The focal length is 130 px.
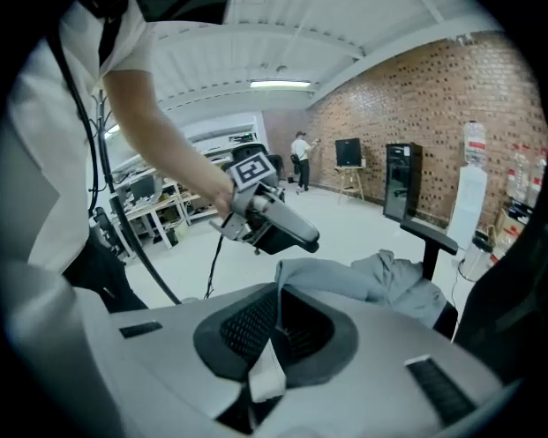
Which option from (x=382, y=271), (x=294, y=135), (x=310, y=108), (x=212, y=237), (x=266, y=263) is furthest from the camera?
(x=294, y=135)

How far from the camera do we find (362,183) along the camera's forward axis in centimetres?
234.0

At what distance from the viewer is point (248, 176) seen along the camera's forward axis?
208mm

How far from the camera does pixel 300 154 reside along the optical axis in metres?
3.20

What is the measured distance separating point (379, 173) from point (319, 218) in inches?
54.65

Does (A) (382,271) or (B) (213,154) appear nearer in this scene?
(A) (382,271)

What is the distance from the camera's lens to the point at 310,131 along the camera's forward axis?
339.1cm

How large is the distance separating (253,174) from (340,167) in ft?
7.87

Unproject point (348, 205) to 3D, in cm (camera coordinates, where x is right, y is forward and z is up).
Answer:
(138.3, 228.5, 24.7)

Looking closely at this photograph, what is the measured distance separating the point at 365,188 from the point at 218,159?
305.0 centimetres

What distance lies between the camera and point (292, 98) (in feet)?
9.02

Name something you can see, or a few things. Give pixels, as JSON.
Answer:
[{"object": "black cable", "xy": [136, 245]}]

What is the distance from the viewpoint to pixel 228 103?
247.4 centimetres

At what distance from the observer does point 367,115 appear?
1.64m

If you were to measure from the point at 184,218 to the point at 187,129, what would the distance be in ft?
12.62

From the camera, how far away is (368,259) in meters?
0.52

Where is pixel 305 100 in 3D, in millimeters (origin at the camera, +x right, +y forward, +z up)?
(850, 2872, 3244)

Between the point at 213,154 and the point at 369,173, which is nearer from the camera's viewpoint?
the point at 369,173
